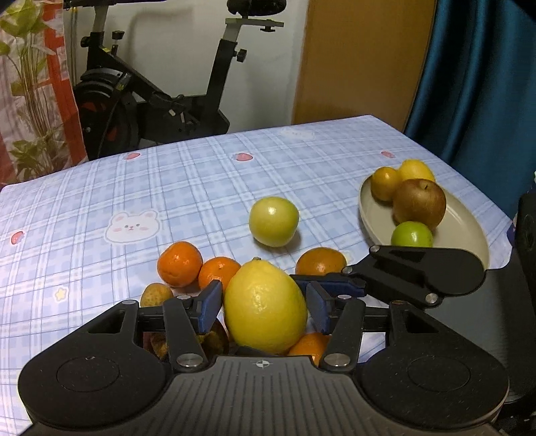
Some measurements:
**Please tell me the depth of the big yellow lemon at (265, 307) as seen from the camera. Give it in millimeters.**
126 mm

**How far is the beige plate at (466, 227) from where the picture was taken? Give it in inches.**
10.1 in

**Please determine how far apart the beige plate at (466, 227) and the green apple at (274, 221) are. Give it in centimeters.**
26.6 cm

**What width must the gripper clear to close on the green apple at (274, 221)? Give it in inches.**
1.6 in

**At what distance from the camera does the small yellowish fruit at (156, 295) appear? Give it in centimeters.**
15.3 cm

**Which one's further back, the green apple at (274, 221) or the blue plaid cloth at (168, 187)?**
the blue plaid cloth

